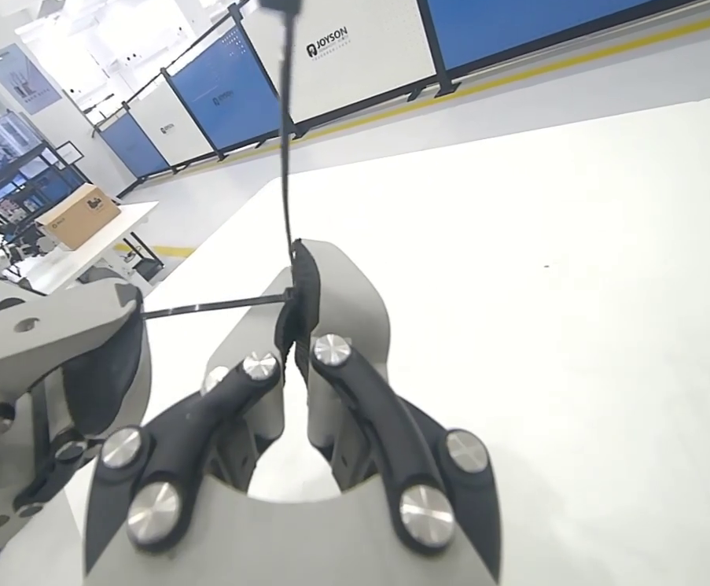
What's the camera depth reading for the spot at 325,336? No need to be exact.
4 inches
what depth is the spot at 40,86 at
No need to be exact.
112 inches
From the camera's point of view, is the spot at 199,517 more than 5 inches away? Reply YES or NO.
NO
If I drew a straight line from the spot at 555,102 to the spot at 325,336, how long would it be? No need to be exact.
74 inches
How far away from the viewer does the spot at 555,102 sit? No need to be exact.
61 inches
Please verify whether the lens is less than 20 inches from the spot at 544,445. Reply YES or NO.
YES
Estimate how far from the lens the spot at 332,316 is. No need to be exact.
4 inches
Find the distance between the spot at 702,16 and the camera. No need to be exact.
57 inches
